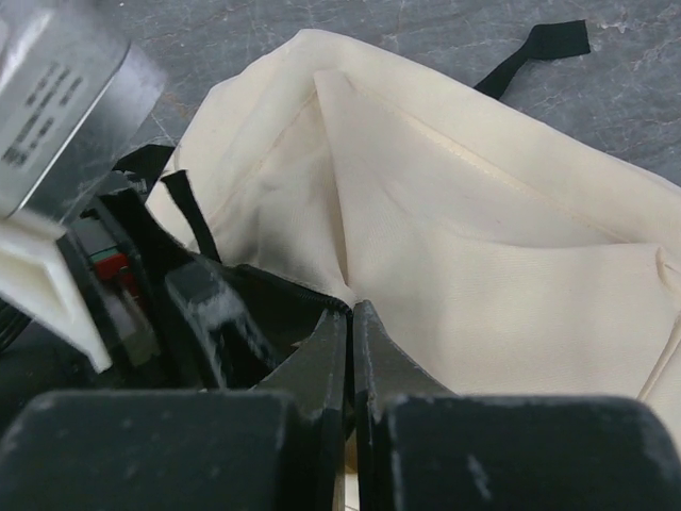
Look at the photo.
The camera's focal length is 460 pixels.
The distance from the camera to the spot at pixel column 603, row 475 comes out to 3.0 centimeters.
The spot at pixel column 400, row 276 has a depth from the camera of 25.0 centimeters.
In this photo, of the spot at pixel column 99, row 471 and the spot at pixel column 297, row 60, the one closer to the camera is the spot at pixel column 99, row 471.
The distance from the camera to the spot at pixel column 475, row 22 comes out to 35.1 centimeters.
